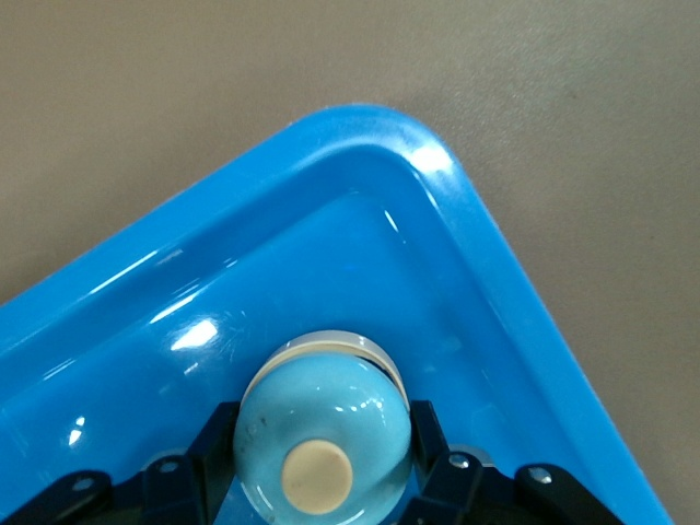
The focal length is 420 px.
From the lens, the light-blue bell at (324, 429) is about 118mm away.
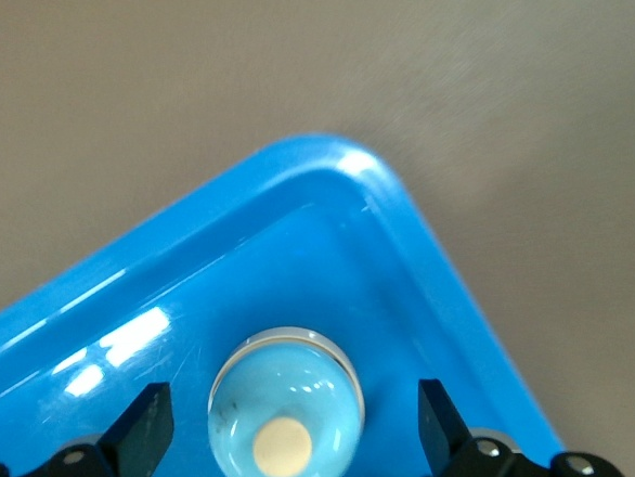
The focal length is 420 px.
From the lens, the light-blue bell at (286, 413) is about 150mm away.
